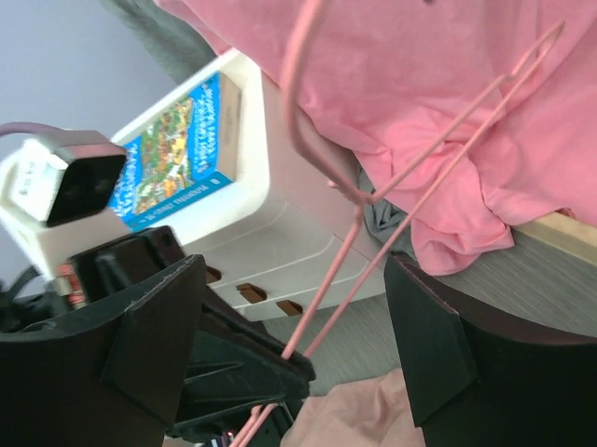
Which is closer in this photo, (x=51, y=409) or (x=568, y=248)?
(x=51, y=409)

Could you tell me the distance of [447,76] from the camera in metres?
0.37

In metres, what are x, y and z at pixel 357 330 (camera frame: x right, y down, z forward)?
(0.075, 0.138, 0.471)

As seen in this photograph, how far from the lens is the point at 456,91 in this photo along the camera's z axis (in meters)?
0.39

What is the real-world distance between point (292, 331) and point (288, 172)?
0.29m

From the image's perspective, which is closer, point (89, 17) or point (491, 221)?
point (491, 221)

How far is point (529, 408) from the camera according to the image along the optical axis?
0.195ft

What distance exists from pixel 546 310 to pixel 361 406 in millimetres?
218

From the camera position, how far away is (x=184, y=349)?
12.4cm

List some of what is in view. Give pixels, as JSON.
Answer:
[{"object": "thin pink hanger", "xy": [373, 237]}]

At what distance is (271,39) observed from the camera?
32.8cm

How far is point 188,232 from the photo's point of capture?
0.34m

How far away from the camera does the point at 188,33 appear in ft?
1.25

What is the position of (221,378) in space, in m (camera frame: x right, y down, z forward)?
(-0.041, 0.081, 0.189)

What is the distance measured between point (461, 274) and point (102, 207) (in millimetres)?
376

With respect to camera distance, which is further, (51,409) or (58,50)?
(58,50)

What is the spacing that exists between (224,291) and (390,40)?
1.066ft

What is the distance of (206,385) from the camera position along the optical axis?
0.628 feet
